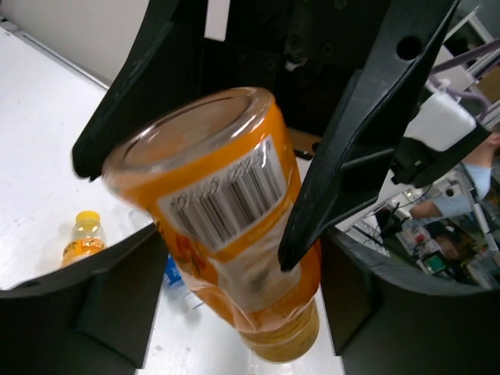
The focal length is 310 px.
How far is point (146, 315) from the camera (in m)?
0.118
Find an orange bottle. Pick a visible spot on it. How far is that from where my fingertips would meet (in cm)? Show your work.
Where the fingertips would meet: pixel (240, 225), depth ≈ 14.9 cm
Orange bottle: pixel (212, 169), depth ≈ 7.7 cm
Ahead = object depth - fingertip depth = 7.7 - 14.9 = -7.2 cm
Right of the fingertips ≈ -0.4 cm
Down from the fingertips ≈ -2.2 cm
Distance = √(ahead² + right² + down²) = √((-7.2)² + (-0.4)² + (-2.2)²) = 7.5 cm
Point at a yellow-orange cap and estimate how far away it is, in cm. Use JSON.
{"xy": [86, 215], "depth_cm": 44.0}
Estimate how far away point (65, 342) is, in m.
0.069
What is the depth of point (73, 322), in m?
0.071
